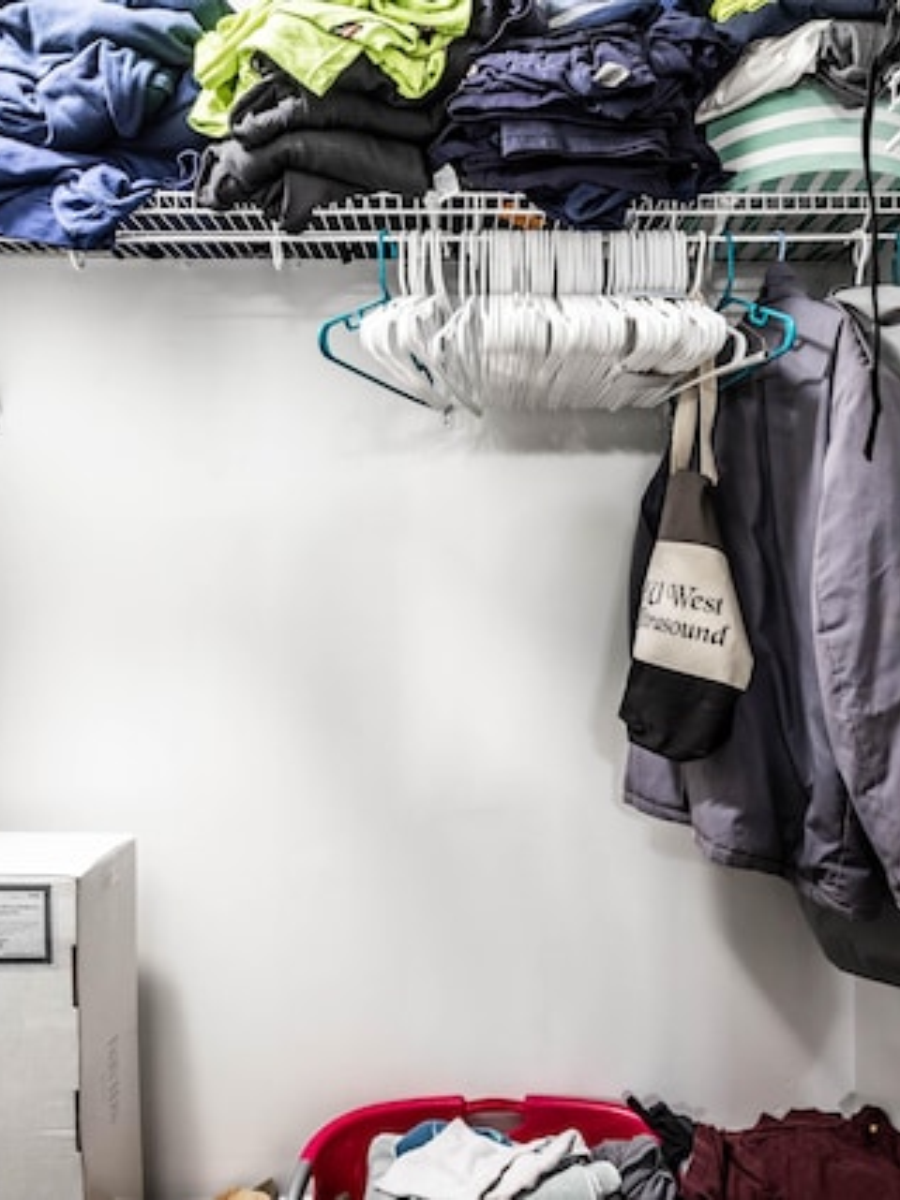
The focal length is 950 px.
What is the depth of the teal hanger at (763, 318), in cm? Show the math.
Edges: (728, 232), (732, 384)
Actual size ≈ 20.8 cm
Size in the image = sqrt((732 - 728)^2 + (384 - 232)^2) = 152 px
Depth = focal length * actual size / size in the image = 950 * 20.8 / 152 = 130.0 cm
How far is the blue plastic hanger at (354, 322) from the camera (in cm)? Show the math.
Edges: (381, 231), (423, 407)
Actual size ≈ 29.0 cm
Size in the image = sqrt((423 - 381)^2 + (407 - 231)^2) = 181 px
Depth = focal length * actual size / size in the image = 950 * 29.0 / 181 = 152.2 cm
